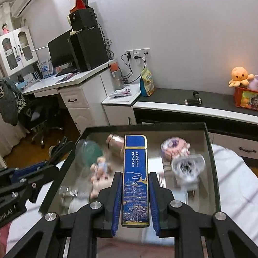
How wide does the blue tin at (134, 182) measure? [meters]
0.018 m

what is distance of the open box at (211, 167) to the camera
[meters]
0.215 m

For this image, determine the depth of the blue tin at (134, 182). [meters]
0.107 m

